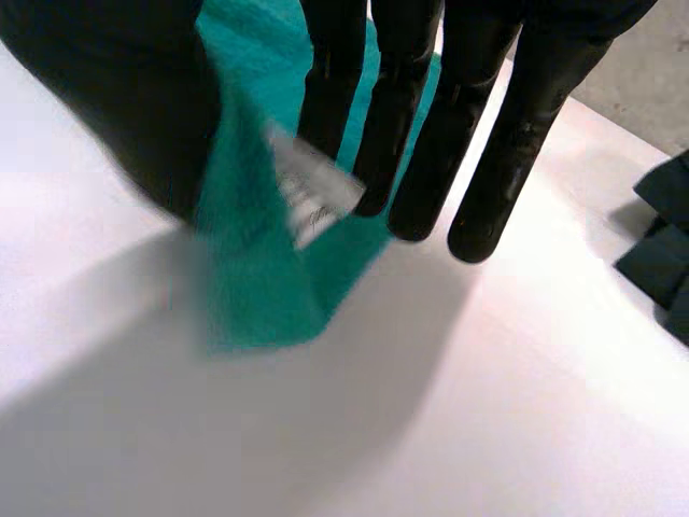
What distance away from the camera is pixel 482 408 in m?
0.132

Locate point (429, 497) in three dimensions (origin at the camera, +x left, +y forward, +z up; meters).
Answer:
(-0.023, 0.110, -0.063)

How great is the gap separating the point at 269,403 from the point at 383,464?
0.113 feet

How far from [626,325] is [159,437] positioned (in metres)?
0.199

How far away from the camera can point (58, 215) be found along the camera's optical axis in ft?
0.415

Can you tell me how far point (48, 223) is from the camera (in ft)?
0.407

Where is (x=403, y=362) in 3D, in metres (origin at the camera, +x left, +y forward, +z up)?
(-0.019, 0.132, -0.033)

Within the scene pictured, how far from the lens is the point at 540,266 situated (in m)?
0.201

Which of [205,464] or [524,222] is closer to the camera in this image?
[205,464]

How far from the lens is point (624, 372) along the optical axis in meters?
0.169

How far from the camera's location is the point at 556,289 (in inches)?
7.59

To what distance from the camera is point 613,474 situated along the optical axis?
5.25 inches

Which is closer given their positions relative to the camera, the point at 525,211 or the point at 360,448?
the point at 360,448

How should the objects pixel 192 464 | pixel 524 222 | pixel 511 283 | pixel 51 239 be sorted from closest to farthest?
pixel 192 464
pixel 51 239
pixel 511 283
pixel 524 222

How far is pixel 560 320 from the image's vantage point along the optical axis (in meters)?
0.178

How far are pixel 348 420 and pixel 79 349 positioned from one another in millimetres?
72

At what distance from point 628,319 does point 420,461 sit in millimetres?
144
